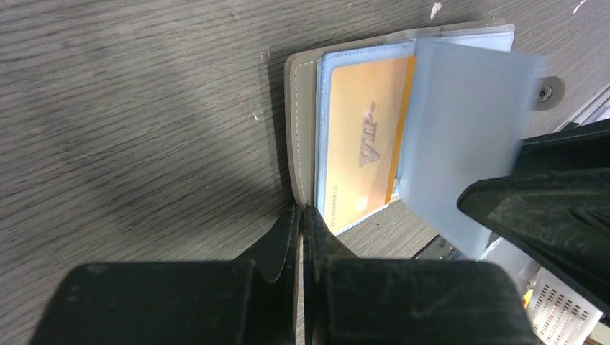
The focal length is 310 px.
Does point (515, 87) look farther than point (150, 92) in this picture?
Yes

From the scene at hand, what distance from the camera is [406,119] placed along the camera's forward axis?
16.6 cm

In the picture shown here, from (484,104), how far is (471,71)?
0.01m

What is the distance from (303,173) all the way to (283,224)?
0.03 metres

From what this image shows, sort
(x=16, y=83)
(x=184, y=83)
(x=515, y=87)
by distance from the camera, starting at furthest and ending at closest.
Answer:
1. (x=515, y=87)
2. (x=184, y=83)
3. (x=16, y=83)

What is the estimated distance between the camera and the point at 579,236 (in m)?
0.11

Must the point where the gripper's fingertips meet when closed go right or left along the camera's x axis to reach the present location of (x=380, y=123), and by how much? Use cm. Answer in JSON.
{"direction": "right", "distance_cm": 4.0}

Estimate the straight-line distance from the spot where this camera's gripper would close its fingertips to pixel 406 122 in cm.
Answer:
7.6

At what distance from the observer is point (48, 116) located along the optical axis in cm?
8.3

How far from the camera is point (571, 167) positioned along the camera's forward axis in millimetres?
130

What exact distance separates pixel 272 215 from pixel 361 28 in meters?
0.09

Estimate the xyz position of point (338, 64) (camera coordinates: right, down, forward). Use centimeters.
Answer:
(1.3, -4.3, 12.1)

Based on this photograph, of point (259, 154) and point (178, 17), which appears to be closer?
point (178, 17)

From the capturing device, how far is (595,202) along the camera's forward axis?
0.336 feet

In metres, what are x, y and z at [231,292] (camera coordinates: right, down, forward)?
(-0.008, 0.012, 0.032)

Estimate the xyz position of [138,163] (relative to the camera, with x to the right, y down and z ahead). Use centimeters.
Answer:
(-5.4, -0.3, 10.1)

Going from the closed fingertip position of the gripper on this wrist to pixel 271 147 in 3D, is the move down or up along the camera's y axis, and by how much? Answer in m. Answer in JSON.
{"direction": "up", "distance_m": 0.029}

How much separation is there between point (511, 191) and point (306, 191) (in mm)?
80

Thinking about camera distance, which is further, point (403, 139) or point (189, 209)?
point (403, 139)

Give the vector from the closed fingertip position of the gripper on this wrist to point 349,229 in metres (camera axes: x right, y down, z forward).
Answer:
(0.031, 0.016, 0.042)

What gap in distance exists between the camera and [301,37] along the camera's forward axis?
0.12 metres

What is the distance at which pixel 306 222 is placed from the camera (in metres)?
0.12

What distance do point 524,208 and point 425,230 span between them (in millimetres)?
156

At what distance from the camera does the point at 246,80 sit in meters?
0.11

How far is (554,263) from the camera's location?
4.61 inches

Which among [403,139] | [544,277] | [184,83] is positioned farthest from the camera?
[544,277]

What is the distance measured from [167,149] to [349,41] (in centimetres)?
8.9
